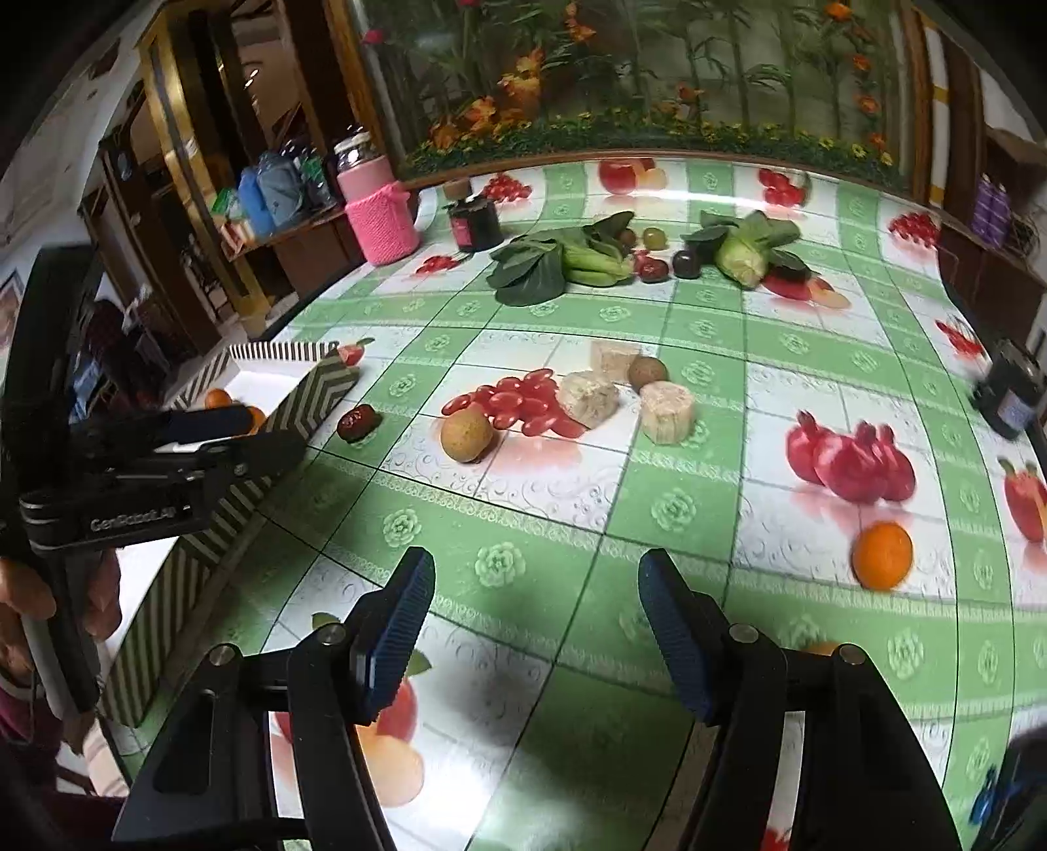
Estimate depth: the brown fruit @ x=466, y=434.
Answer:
20.0 cm
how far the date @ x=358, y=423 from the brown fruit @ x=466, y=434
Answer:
8.8 cm
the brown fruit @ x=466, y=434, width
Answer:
2.8 cm
